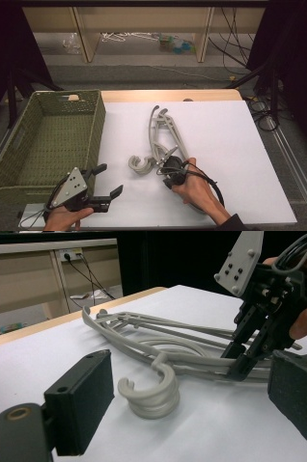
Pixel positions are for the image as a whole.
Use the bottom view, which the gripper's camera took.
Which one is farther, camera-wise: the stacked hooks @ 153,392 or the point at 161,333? The point at 161,333, it's more distant.
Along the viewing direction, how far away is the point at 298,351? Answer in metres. 0.346 metres or so.
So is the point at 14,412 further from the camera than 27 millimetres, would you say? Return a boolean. True
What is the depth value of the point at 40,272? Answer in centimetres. Depth: 153.1 centimetres.
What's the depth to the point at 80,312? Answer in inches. Estimated at 23.2 inches.
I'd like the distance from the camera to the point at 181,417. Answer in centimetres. Maybe 24.4 centimetres.
